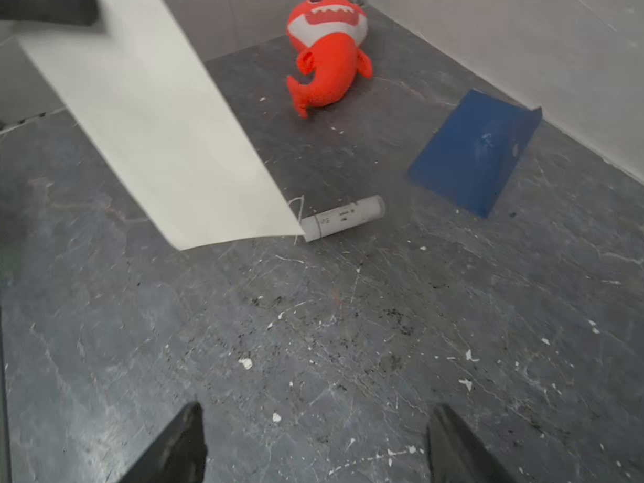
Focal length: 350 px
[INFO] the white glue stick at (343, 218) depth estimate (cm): 39.0
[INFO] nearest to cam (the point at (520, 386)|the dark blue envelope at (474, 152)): point at (520, 386)
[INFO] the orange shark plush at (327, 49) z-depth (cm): 50.2
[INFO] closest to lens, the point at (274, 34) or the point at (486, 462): point at (486, 462)
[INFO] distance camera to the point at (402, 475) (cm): 28.8
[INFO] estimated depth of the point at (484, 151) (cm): 47.3
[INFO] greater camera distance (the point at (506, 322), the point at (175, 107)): point at (506, 322)
